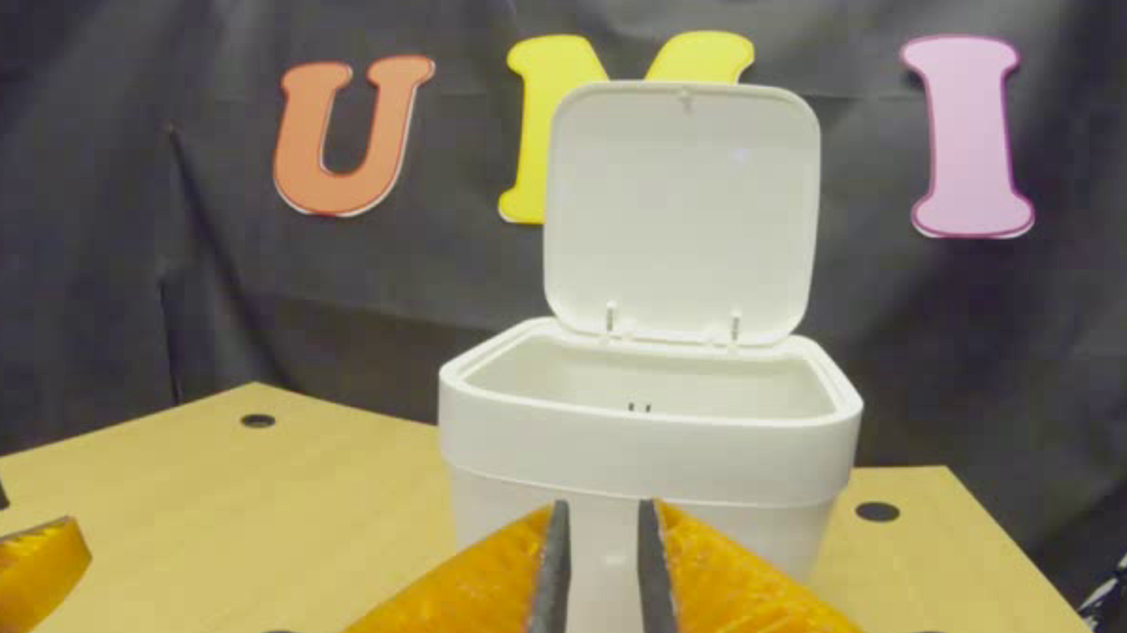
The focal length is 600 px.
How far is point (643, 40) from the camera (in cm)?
80.6
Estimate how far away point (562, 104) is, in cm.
42.5
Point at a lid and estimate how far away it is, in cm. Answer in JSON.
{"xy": [677, 236], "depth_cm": 42.9}
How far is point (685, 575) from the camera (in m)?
0.101
